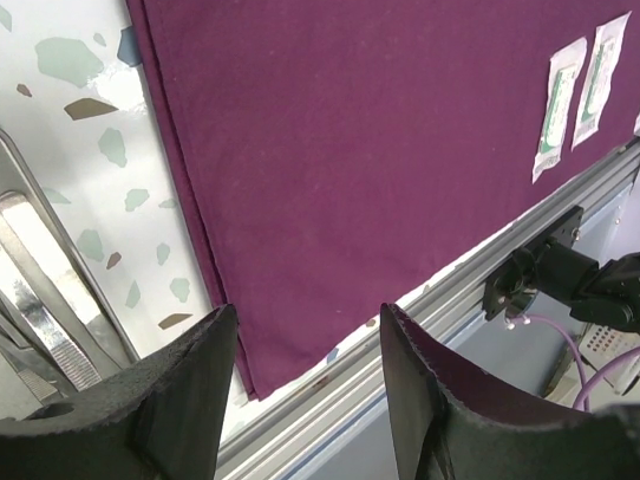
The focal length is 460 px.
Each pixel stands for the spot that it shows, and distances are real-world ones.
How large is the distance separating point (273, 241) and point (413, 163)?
4.73 inches

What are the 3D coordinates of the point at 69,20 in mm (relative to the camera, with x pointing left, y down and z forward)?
(88, -76, 160)

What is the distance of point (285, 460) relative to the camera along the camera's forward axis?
0.395 meters

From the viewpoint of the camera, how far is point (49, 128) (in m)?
0.172

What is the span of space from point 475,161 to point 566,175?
0.684 ft

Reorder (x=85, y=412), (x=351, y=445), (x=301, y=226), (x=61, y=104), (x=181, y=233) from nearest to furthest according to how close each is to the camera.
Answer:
1. (x=85, y=412)
2. (x=61, y=104)
3. (x=181, y=233)
4. (x=301, y=226)
5. (x=351, y=445)

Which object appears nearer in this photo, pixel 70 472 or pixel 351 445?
pixel 70 472

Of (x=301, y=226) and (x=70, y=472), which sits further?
(x=301, y=226)

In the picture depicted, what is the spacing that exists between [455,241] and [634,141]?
18.77 inches

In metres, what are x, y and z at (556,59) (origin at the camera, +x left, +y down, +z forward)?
(-0.203, -0.154, 0.383)

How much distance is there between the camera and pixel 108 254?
210 mm

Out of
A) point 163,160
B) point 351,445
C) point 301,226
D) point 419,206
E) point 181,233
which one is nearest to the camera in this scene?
point 163,160

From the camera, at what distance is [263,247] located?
0.263m

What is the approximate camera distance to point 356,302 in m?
0.349

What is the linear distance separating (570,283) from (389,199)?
0.308 metres

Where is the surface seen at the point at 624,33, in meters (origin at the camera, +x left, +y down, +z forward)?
(-0.308, -0.209, 0.449)

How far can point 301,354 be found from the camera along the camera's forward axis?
1.073ft

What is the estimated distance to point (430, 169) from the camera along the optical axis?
336 millimetres

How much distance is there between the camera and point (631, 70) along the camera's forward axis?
50.3 centimetres

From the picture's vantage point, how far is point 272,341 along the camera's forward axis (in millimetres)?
302

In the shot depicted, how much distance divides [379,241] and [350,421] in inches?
7.97

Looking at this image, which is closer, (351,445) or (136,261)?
(136,261)

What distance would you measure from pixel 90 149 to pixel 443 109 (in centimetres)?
22.6
